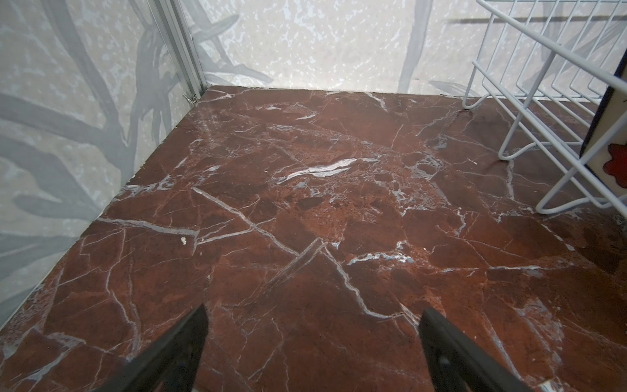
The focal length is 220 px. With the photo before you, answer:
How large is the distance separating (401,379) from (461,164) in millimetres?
223

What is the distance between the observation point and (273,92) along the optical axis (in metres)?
0.38

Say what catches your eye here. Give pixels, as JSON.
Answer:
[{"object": "square plate", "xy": [611, 162]}]

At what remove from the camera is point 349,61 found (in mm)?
386

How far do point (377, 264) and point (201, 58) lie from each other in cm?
44.5

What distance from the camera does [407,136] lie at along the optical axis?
0.30m

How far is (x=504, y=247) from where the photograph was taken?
0.636 ft

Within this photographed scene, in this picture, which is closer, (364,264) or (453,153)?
(364,264)

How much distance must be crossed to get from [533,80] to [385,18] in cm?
27.3

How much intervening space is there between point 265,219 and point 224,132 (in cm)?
15.9

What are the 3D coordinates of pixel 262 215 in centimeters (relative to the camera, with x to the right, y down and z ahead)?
(-4.9, 1.9, 21.7)

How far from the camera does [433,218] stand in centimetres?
21.3

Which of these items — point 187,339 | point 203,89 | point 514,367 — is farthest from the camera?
point 203,89

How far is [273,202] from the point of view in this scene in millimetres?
227

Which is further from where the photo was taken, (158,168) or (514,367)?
(158,168)

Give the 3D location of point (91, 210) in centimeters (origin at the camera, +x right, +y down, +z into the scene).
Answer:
(-27.4, 1.7, 27.2)

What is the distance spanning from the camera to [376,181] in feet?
0.80

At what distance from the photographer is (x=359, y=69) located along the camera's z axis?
393mm
